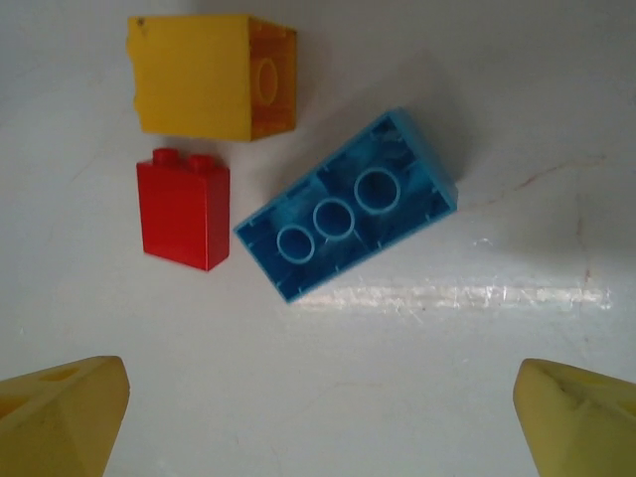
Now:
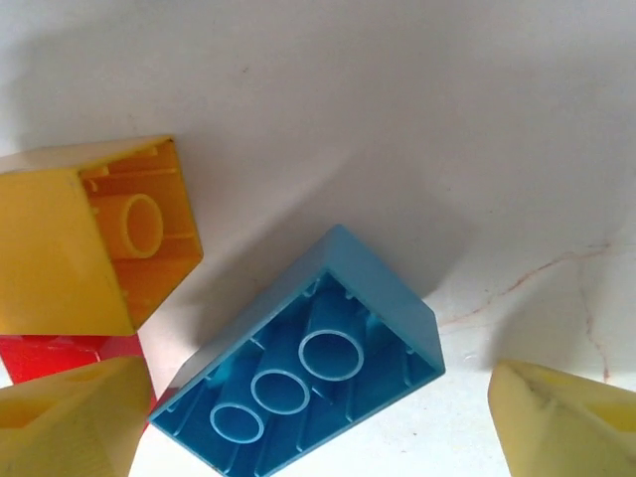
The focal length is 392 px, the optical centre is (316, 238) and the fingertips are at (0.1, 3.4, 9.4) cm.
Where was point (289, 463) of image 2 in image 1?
[327, 281]
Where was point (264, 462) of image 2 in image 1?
[308, 282]
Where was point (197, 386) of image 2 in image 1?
[274, 207]
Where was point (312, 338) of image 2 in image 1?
[367, 175]
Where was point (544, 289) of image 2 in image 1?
[547, 190]
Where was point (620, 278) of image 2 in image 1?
[609, 188]
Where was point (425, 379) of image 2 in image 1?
[441, 214]
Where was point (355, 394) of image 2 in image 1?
[388, 233]
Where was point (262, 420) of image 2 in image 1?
[315, 242]
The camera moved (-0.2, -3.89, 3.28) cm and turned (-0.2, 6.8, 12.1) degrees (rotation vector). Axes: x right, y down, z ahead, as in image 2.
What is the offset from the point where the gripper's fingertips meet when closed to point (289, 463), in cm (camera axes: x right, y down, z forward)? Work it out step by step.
In image 1: (327, 281)
Lens distortion: small
Without the rotation = (327, 281) rotated by (0.2, -6.8, -12.1) degrees = (289, 281)
Shift in y = 281 - 463 = -182 px
Pixels from centre = 281 - 238 = 43 px
Depth = (focal length · move down - pixels from centre · move ahead) / shift = (392 · (-3.89) - 43 · 3.28) / (-182) = (-1524.88 - 141.04) / (-182) = -1665.92 / (-182) = 9.2 cm
Right of the camera = (x - centre x) · depth / focal length = (289 - 316) · 9.2 / 392 = -0.6 cm
Down from the camera = (y - centre y) · depth / focal length = (463 - 238) · 9.2 / 392 = 5.3 cm
Offset = (right, down, depth) - fingertips = (-0.6, 5.3, 9.2) - (0.1, 3.4, 9.4) = (-0.7, 1.9, -0.2) cm
If I closed now, would that point be between the fingertips? maybe
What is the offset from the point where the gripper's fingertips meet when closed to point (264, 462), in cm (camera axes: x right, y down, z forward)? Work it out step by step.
In image 1: (308, 282)
Lens distortion: small
Without the rotation = (308, 282) rotated by (0.2, -6.8, -12.1) degrees = (271, 287)
Shift in y = 287 - 462 = -175 px
Pixels from centre = 287 - 238 = 49 px
Depth = (focal length · move down - pixels from centre · move ahead) / shift = (392 · (-3.89) - 49 · 3.28) / (-175) = (-1524.88 - 160.72) / (-175) = -1685.6 / (-175) = 9.6 cm
Right of the camera = (x - centre x) · depth / focal length = (264 - 316) · 9.6 / 392 = -1.3 cm
Down from the camera = (y - centre y) · depth / focal length = (462 - 238) · 9.6 / 392 = 5.5 cm
Offset = (right, down, depth) - fingertips = (-1.3, 5.5, 9.6) - (0.1, 3.4, 9.4) = (-1.4, 2.1, 0.2) cm
If I closed now, would that point be between the fingertips? no
